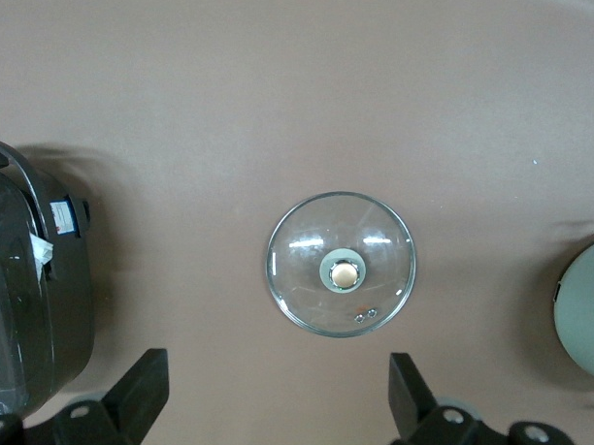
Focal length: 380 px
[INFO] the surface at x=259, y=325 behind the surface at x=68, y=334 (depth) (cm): 10.4
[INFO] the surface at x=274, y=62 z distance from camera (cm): 58.0
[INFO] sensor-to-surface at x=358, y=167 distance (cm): 59.2
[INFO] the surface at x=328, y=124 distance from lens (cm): 58.7
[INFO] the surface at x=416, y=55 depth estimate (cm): 57.2
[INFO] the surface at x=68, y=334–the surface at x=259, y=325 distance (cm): 27.7
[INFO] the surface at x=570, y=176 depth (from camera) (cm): 58.2
